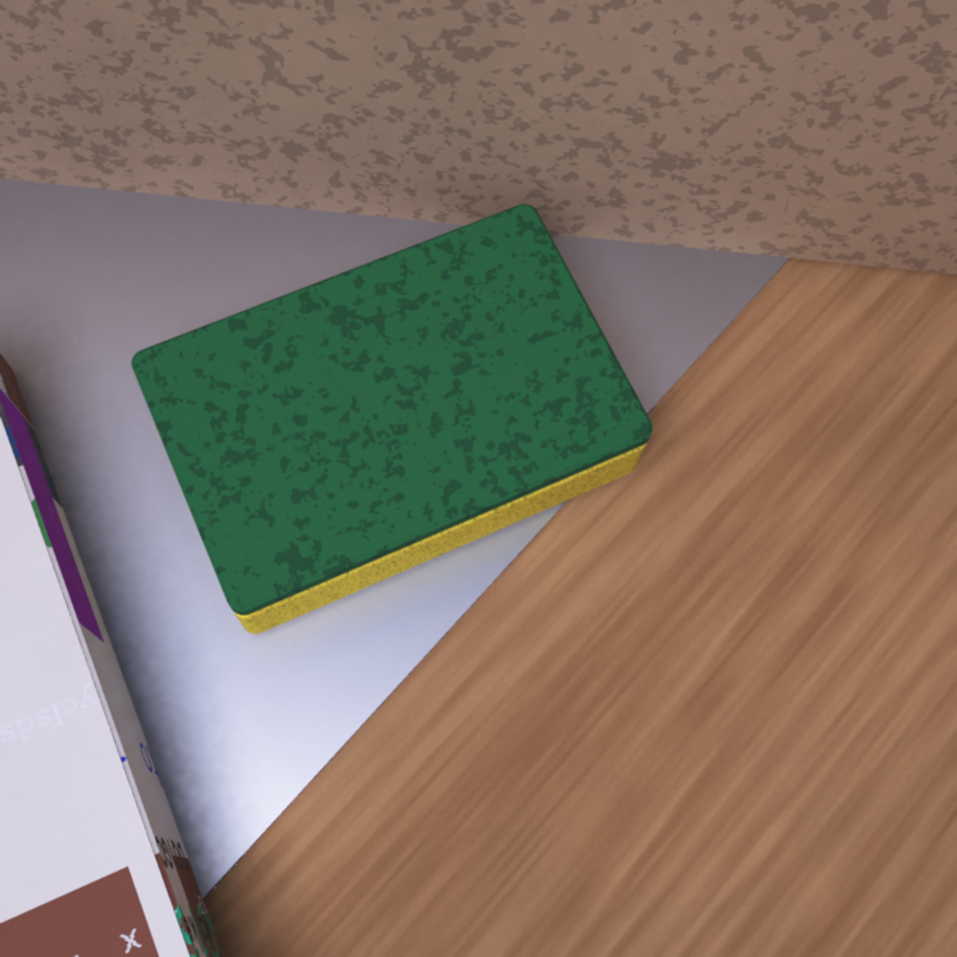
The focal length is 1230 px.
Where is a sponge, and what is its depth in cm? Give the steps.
Position in the image: (389, 414)
Edge pixels: (184, 498), (600, 329)
Size in pixels = sqrt((600 - 184)^2 + (498 - 329)^2) = 449 px
Real size ≈ 10.7 cm
Distance = focal length * real size / size in pixels = 1230 * 10.7 / 449 = 29.3 cm
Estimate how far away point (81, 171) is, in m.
0.330
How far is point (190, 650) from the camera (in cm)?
29.6
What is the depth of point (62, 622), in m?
0.264
